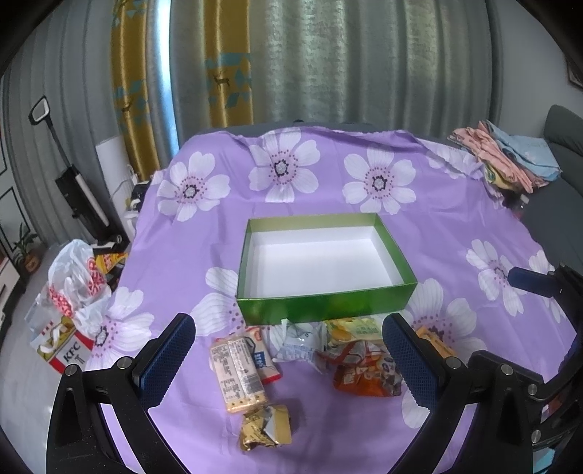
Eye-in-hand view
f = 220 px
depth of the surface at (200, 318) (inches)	13.4
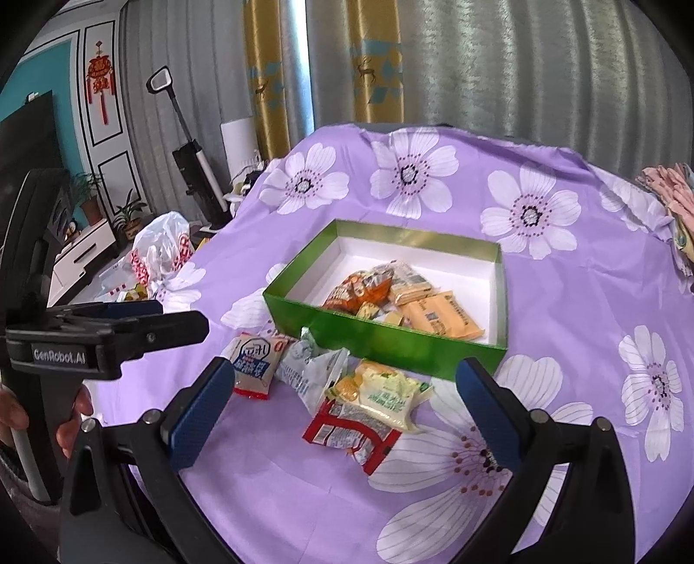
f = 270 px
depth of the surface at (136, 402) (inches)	9.3
